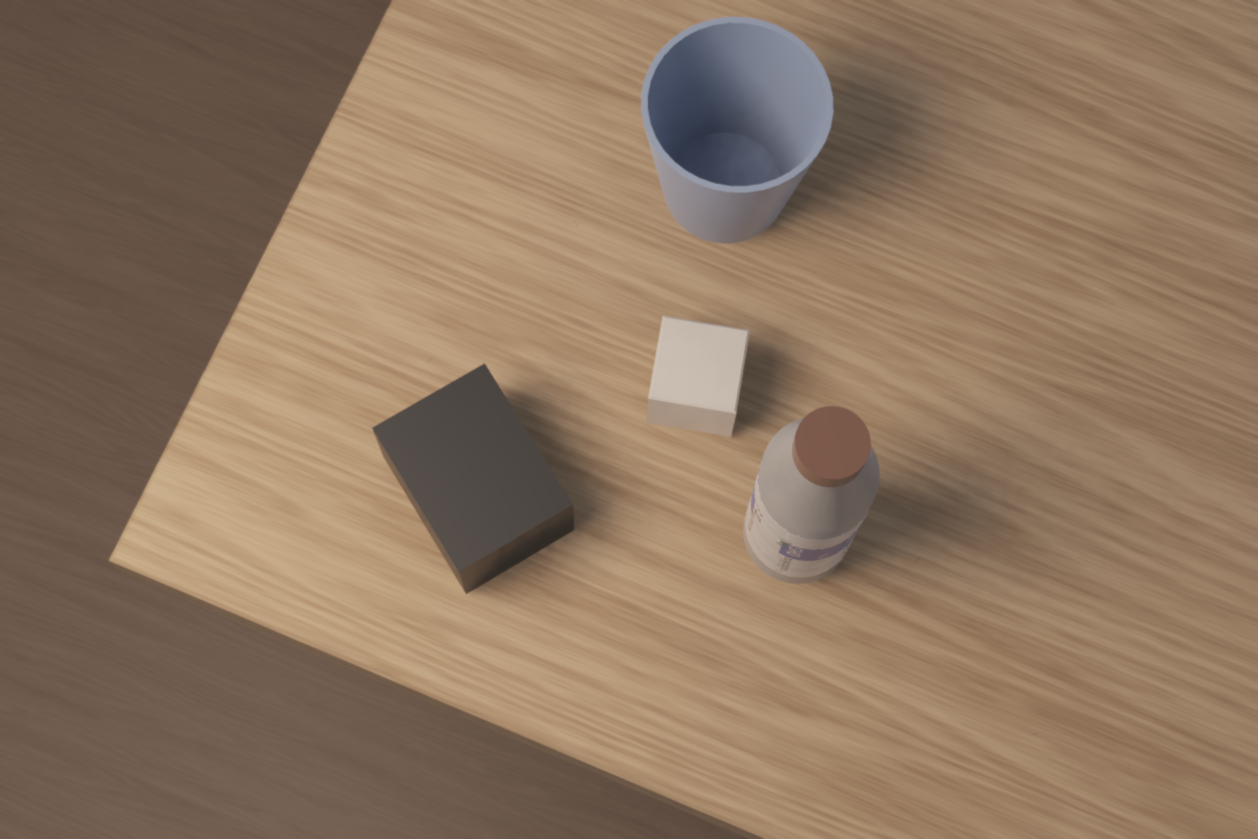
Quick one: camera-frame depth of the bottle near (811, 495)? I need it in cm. 80.3 centimetres
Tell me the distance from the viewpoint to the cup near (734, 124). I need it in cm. 97.6 centimetres
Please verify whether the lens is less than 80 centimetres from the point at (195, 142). no
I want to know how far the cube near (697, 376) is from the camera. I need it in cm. 90.8 centimetres
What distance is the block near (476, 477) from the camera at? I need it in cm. 88.4 centimetres
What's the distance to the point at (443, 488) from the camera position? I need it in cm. 88.3 centimetres
